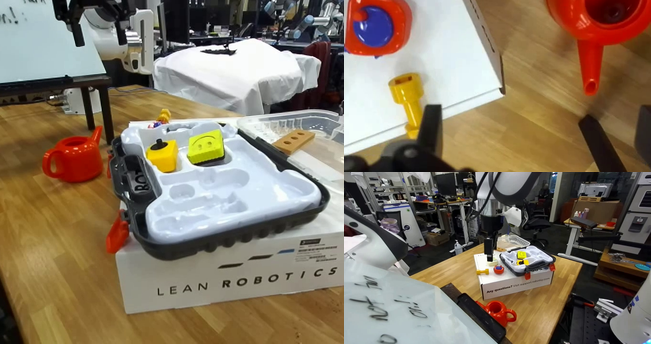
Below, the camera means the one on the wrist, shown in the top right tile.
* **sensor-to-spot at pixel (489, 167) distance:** 20.3 in.
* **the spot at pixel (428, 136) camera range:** 5.0 in.
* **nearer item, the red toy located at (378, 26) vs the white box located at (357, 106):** The red toy.
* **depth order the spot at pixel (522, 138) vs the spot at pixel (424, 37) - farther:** The spot at pixel (522, 138).
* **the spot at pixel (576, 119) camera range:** 19.1 in.
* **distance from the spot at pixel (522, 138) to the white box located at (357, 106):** 9.1 in.
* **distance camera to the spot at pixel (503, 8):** 16.7 in.
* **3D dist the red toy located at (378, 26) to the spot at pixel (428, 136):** 7.4 in.
